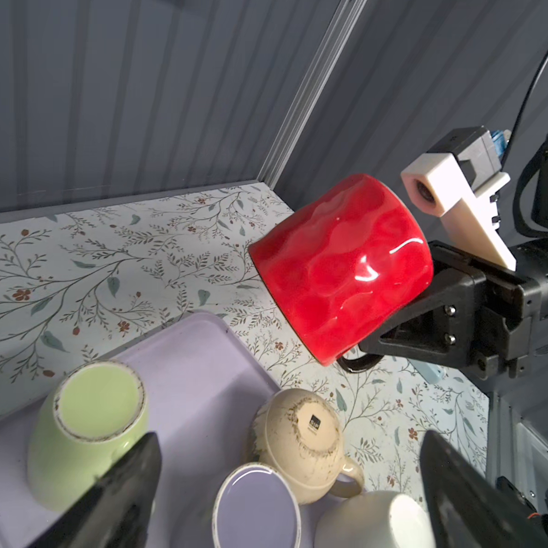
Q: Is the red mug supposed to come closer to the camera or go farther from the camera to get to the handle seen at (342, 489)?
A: farther
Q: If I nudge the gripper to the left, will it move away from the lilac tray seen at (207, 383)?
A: no
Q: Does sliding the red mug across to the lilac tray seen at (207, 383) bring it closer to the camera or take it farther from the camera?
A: farther
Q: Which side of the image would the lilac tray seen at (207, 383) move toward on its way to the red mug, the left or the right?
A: right
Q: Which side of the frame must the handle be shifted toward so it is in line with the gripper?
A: left
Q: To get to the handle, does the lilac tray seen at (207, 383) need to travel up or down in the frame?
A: down
